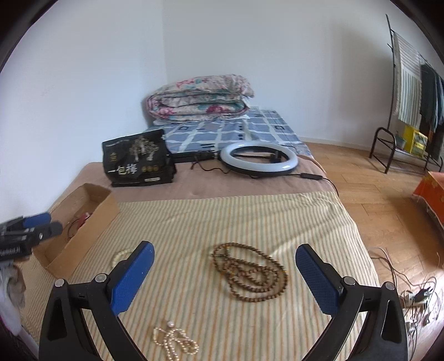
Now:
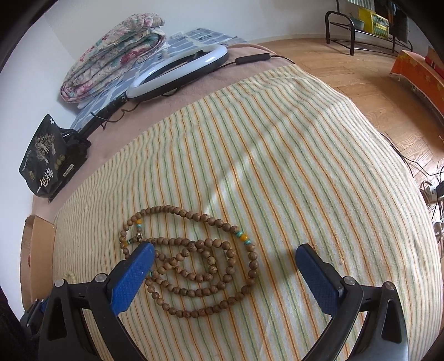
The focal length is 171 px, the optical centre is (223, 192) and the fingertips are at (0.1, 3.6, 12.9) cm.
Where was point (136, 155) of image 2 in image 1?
[229, 208]
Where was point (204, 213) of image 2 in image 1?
[269, 256]
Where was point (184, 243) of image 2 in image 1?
[255, 266]
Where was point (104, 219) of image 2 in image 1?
[195, 234]
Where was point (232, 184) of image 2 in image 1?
[284, 249]
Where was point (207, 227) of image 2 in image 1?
[268, 263]
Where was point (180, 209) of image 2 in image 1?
[258, 250]
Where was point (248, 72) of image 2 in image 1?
[306, 187]
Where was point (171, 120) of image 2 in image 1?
[256, 200]
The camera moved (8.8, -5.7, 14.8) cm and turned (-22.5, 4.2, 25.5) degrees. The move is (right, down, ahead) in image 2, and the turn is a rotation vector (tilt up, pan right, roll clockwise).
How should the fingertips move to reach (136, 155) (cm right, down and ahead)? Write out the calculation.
Match in image 1: (229, 208)
Lens distortion: too large to triangulate
Estimated depth ~ 20.8 cm
Right of the camera ~ -11.9 cm
Down from the camera ~ -5.1 cm
From the fingertips = (right, down, depth) - fingertips = (-11.9, -5.1, 20.8) - (0.1, 3.6, 12.9) = (-12.0, -8.7, 7.9) cm
Between the fingers? no
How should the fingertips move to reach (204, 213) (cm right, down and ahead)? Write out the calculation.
Match in image 1: (269, 256)
Lens distortion: too large to triangulate
Estimated depth ~ 13.7 cm
Right of the camera = (x - centre x) * depth / focal length = (204 - 223) * 13.7 / 171 = -1.5 cm
Down from the camera = (y - centre y) * depth / focal length = (213 - 192) * 13.7 / 171 = 1.7 cm
From the fingertips = (right, down, depth) - fingertips = (-1.5, 1.7, 13.7) - (0.1, 3.6, 12.9) = (-1.6, -1.9, 0.8) cm
Between the fingers? maybe
